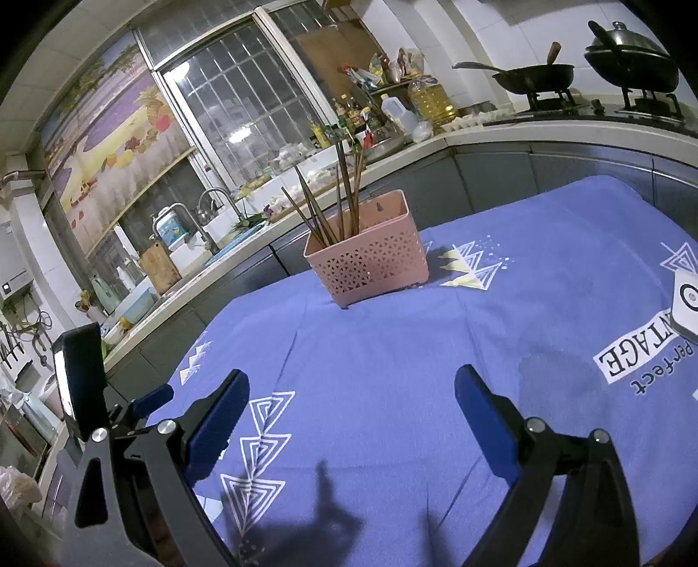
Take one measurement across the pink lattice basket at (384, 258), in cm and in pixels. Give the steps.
Actual span ≈ 16.0 cm
Edges: (314, 271), (417, 233)
Span in the image = √((417 − 314)² + (271 − 233)²) = 110 px
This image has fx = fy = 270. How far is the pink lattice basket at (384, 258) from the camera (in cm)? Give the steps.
Distance = focal length × actual span ÷ span in the image = 270 × 16.0 ÷ 110 = 39.3 cm
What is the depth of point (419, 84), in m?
0.89
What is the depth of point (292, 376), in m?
0.36
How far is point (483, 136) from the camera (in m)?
0.66
